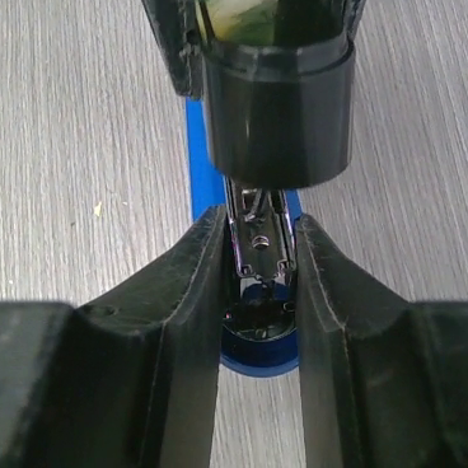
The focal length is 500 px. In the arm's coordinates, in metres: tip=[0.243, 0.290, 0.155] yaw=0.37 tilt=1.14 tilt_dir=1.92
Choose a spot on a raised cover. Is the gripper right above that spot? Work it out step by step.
Raised cover: pixel (277, 118)
Where the gripper would land: (259, 222)
Offset right in the picture ≈ 0.000 m
Offset up in the picture ≈ 0.005 m
Picture right, in the arm's axes = (cos(yaw), sin(yaw)) = (cos(0.37), sin(0.37)) = (0.932, 0.362)
Picture up, in the arm's axes = (-sin(yaw), cos(yaw)) = (-0.362, 0.932)
Move = offset right × picture right + offset up × picture up = 0.000 × (0.932, 0.362) + 0.005 × (-0.362, 0.932) = (-0.002, 0.005) m
New position = tip + move = (0.243, 0.290) + (-0.002, 0.005) = (0.241, 0.295) m
Length of the move = √((-0.002)² + 0.005²) = 0.005 m
Lined up (within 0.02 m)? 0.005 < 0.02, so yes
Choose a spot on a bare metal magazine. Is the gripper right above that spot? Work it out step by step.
Bare metal magazine: pixel (265, 221)
Where the gripper would land: (259, 222)
Offset right in the picture ≈ 0.000 m
Offset up in the picture ≈ -0.002 m
Picture right, in the arm's axes = (cos(yaw), sin(yaw)) = (cos(0.37), sin(0.37)) = (0.932, 0.362)
Picture up, in the arm's axes = (-sin(yaw), cos(yaw)) = (-0.362, 0.932)
Move = offset right × picture right + offset up × picture up = 0.000 × (0.932, 0.362) + (-0.002) × (-0.362, 0.932) = (0.001, -0.002) m
New position = tip + move = (0.243, 0.290) + (0.001, -0.002) = (0.244, 0.288) m
Length of the move = √(0.001² + (-0.002)²) = 0.002 m
Lined up (within 0.02 m)? 0.002 < 0.02, so yes
